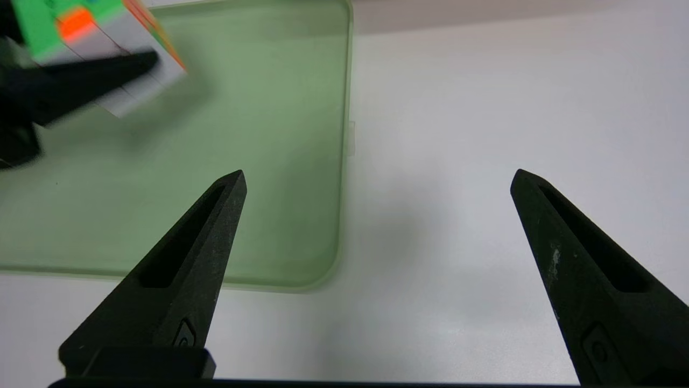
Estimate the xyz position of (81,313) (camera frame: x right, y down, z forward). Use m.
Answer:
(-0.233, 0.102, 0.302)

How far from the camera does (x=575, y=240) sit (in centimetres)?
8.2

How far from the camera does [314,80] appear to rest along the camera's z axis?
1.025ft

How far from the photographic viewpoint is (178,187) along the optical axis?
31.3 cm

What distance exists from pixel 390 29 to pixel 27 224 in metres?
0.391

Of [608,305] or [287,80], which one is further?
[287,80]

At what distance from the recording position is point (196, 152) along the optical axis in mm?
318

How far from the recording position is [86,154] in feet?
1.120

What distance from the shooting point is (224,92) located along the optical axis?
0.327 m

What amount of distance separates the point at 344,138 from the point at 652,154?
0.739 feet

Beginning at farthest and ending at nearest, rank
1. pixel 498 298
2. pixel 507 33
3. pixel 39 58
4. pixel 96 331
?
pixel 507 33
pixel 498 298
pixel 39 58
pixel 96 331

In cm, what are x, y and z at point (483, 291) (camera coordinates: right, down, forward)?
(9.6, 6.7, 24.6)

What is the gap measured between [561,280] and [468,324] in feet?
0.573

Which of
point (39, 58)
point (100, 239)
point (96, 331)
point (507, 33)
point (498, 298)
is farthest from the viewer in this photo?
point (100, 239)

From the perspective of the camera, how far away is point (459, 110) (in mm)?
281

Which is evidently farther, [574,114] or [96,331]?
[574,114]

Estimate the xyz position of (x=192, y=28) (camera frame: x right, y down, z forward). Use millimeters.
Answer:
(-157, -171, 353)

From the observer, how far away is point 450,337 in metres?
0.243

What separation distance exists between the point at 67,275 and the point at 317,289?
0.767ft

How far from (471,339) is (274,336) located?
0.144m

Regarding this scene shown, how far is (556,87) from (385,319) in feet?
0.729

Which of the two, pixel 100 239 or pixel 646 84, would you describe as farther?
pixel 100 239

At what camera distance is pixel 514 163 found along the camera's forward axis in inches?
10.35
